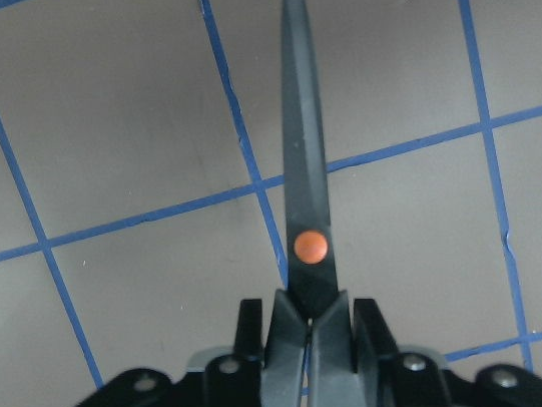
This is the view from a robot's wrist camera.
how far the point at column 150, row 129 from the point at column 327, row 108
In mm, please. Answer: 180
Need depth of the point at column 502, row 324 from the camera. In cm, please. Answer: 50.2
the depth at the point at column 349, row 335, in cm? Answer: 14.4
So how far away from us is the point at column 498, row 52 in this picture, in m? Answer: 0.450
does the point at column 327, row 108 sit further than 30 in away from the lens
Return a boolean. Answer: False
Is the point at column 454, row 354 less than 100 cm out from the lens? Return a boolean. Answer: True
